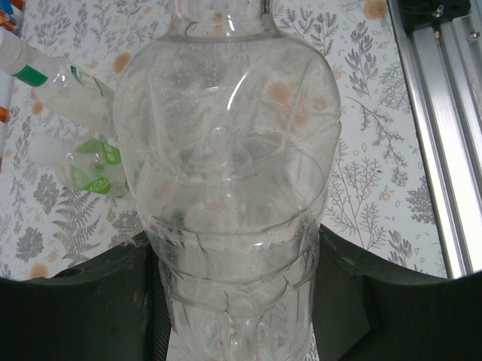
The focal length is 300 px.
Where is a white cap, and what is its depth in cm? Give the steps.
Pixel: (47, 150)
Edge pixels: (42, 164), (51, 136)
Span in pixels = √((51 − 42)² + (164 − 136)²) = 29 px
True span ≈ 3.2 cm
Depth = focal length × true span ÷ span in pixels = 300 × 3.2 ÷ 29 = 33.1 cm
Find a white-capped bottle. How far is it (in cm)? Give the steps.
Pixel: (86, 163)
Edge pixels: (74, 189), (85, 136)
Span in pixels = √((85 − 74)² + (189 − 136)²) = 54 px
True span ≈ 6.6 cm
Depth = focal length × true span ÷ span in pixels = 300 × 6.6 ÷ 54 = 36.7 cm
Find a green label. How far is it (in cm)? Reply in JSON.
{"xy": [28, 75], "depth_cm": 33.3}
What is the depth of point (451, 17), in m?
0.352
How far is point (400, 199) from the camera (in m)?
0.333
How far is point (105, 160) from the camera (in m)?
0.363
